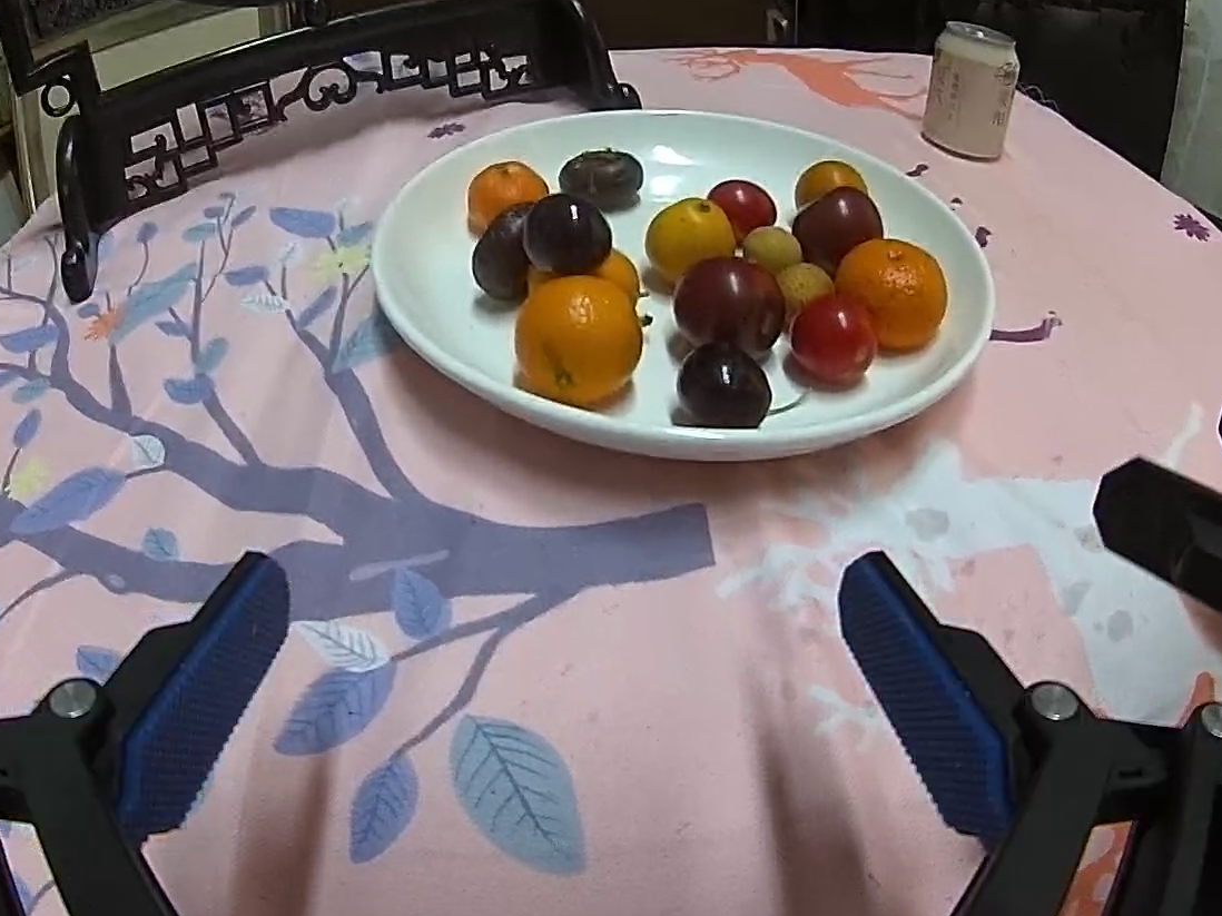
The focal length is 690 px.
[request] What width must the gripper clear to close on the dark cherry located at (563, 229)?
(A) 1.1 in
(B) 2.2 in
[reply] A
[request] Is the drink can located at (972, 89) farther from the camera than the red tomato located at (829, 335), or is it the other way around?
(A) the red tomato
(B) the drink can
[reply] B
